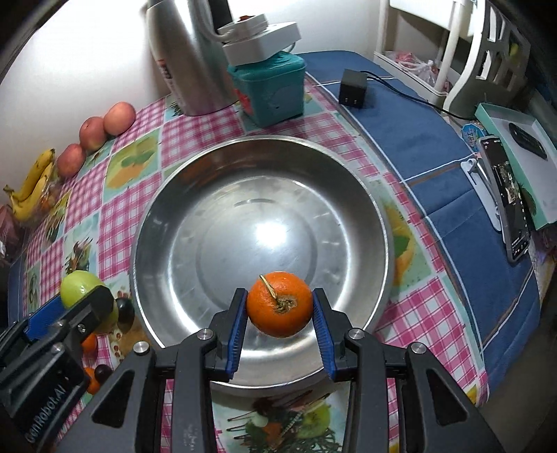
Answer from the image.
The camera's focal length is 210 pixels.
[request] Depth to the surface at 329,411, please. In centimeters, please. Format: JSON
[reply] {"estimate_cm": 12.5}
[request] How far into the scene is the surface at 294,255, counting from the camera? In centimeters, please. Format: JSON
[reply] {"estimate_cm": 18.7}
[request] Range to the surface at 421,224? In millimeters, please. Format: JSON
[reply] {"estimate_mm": 183}
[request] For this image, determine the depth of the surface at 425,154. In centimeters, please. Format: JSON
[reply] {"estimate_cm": 21.4}
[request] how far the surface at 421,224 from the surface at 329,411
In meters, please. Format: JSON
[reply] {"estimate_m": 0.193}
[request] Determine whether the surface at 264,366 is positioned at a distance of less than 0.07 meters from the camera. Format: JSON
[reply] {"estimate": false}
